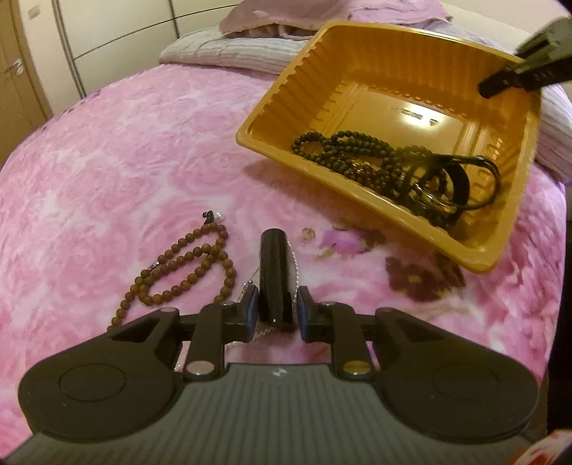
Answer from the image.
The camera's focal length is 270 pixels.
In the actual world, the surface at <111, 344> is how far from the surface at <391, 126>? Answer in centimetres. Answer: About 30.1 cm.
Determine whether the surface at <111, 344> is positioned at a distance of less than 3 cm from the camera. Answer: No.
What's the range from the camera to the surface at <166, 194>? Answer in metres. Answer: About 0.285 m.
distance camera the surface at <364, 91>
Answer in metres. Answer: About 0.293 m.
